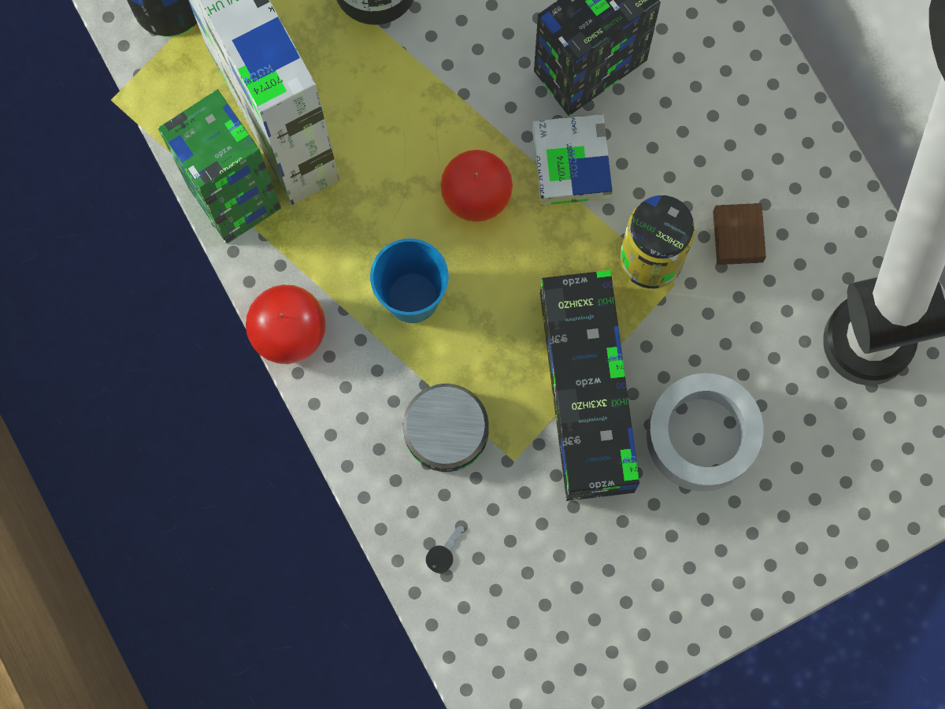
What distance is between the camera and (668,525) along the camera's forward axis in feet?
6.743

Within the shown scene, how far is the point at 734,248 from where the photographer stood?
2084mm

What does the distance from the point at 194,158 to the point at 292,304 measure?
0.193 metres

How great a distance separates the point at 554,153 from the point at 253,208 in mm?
311

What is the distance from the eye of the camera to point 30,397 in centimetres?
269.3

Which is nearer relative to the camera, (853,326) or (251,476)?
(853,326)

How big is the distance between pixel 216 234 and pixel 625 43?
45.9 cm

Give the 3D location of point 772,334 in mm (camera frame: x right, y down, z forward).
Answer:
(304, -20, 2092)

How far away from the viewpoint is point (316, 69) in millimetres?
2148

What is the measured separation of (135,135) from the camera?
2761mm

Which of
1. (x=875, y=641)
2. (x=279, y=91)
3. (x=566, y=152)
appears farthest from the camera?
(x=875, y=641)

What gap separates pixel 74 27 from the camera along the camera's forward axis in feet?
9.155

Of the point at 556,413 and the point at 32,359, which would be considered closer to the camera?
the point at 556,413

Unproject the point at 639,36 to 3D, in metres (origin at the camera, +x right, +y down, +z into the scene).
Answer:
(0.165, -0.314, 2.042)

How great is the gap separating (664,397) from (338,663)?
0.777m

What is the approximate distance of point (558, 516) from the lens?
2.058 meters

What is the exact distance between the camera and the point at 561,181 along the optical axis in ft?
6.871
